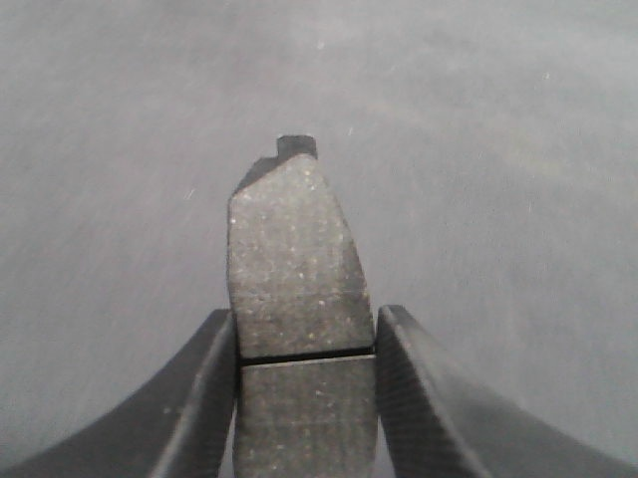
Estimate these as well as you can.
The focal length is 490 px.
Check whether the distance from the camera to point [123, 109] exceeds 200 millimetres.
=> Yes
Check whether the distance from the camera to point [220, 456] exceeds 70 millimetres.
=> Yes
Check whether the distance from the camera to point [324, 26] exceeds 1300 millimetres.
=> No
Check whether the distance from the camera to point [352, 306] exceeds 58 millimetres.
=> Yes
